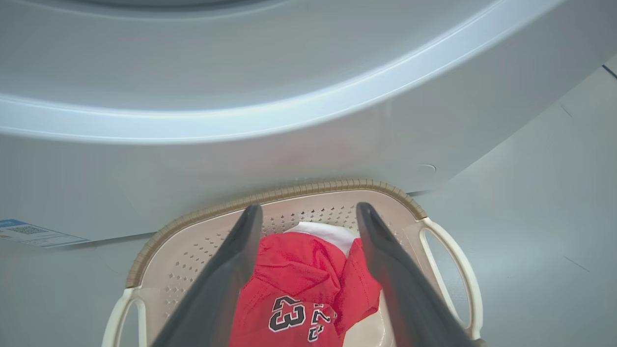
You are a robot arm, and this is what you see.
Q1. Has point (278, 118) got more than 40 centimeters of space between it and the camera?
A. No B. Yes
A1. A.

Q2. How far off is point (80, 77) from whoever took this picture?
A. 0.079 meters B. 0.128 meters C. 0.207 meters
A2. B.

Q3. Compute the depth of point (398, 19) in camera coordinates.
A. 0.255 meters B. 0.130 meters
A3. B.

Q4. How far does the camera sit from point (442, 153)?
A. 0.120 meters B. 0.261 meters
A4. B.

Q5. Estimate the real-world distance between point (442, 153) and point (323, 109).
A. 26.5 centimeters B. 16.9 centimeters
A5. B.

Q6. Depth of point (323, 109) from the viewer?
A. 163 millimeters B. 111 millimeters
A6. A.

